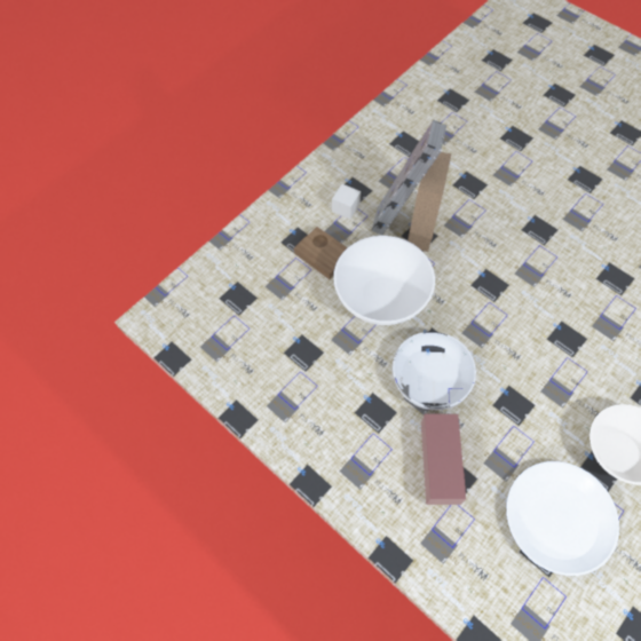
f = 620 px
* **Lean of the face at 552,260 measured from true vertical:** 90°
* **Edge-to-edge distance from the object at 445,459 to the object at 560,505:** 61mm
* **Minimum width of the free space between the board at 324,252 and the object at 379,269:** 20mm
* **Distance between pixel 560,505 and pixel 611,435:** 137mm
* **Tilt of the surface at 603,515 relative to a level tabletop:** 40°
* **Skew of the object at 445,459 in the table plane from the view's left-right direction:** 89°
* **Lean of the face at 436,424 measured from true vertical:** 90°
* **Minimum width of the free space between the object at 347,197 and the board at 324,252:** 52mm
